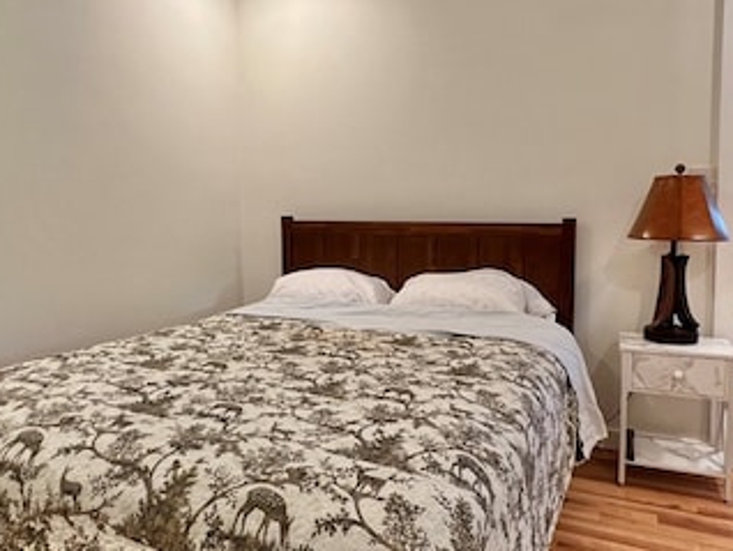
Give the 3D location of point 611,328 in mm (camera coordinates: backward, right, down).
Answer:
(-3040, 1200, 256)

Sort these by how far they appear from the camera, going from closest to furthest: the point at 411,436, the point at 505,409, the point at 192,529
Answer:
1. the point at 192,529
2. the point at 411,436
3. the point at 505,409

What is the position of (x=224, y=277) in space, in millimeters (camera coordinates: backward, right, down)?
(-3820, -889, 11)

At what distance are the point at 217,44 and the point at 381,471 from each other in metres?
3.11

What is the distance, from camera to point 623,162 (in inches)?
116

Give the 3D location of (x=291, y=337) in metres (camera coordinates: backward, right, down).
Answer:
(-2.42, -0.30, 0.24)

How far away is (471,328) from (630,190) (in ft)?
3.75

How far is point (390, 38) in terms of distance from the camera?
11.0ft

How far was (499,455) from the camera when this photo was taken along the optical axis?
1.39 m

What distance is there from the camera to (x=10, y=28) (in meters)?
2.43

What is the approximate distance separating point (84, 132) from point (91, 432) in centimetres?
184

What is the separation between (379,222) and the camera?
345 centimetres

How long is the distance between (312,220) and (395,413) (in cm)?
230

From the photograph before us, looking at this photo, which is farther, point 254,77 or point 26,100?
point 254,77

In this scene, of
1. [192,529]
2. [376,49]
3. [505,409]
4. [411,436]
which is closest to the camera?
[192,529]

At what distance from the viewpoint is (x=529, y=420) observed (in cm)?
166

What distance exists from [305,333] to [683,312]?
5.37ft

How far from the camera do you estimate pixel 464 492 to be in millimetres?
1195

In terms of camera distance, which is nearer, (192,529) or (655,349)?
(192,529)

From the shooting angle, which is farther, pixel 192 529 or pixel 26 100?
pixel 26 100

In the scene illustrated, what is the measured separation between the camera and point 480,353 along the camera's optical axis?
2.11 m

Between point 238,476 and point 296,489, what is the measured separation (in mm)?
136

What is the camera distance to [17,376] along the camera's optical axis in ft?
5.97
